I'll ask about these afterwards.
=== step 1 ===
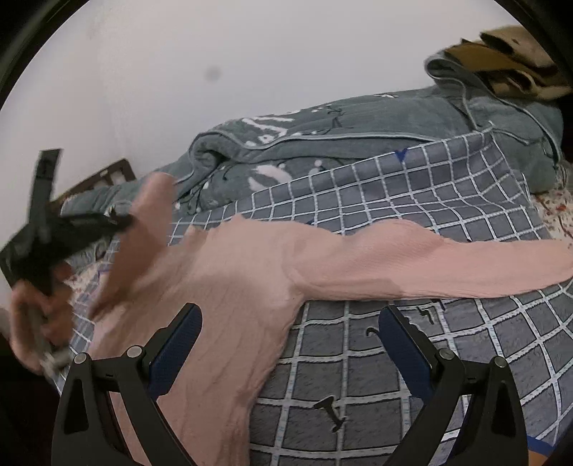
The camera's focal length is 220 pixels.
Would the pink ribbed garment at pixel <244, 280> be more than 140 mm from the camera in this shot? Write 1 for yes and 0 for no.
1

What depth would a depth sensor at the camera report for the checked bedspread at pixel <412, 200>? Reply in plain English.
Around 313 mm.

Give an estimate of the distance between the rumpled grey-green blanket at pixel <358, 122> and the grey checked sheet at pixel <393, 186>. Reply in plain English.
My estimate is 165 mm.

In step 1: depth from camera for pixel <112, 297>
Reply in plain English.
About 283 mm from the camera.

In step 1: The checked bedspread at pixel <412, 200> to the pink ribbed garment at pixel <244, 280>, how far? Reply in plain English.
Just about 281 mm.

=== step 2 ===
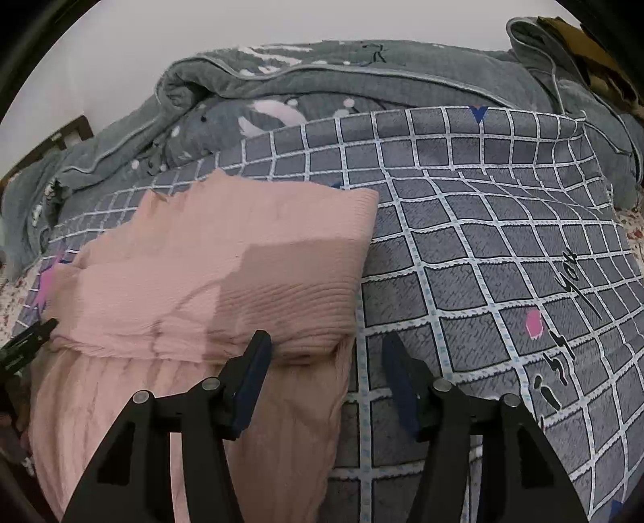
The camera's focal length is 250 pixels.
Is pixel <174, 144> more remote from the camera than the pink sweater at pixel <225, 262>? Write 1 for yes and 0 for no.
1

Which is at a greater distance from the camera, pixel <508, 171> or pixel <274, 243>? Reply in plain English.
Pixel <508, 171>, I'd say.

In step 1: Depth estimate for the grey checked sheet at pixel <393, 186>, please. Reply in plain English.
It's roughly 334 mm from the lens.

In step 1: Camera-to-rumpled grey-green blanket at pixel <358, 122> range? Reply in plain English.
Somewhere near 386 mm.

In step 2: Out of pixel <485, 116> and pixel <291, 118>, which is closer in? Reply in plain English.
Pixel <485, 116> is closer.

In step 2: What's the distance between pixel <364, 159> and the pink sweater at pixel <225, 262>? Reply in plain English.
Somewhere around 191 mm.

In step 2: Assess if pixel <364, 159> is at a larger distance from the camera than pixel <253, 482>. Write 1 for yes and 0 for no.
1

